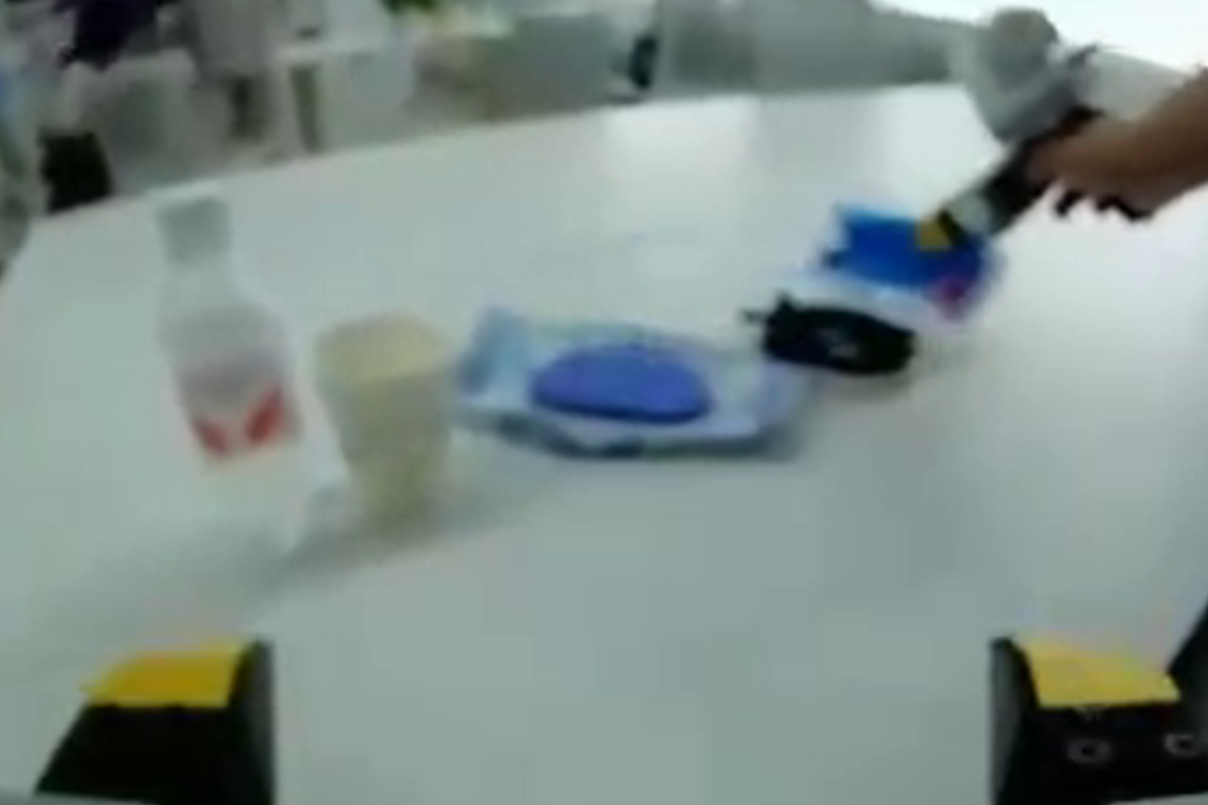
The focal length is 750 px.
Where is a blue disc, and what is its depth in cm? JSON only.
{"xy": [618, 383], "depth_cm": 44.3}
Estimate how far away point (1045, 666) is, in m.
0.093
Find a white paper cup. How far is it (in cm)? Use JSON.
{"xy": [376, 365], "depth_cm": 32.8}
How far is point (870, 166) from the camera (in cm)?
98.4
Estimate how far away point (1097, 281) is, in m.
0.624
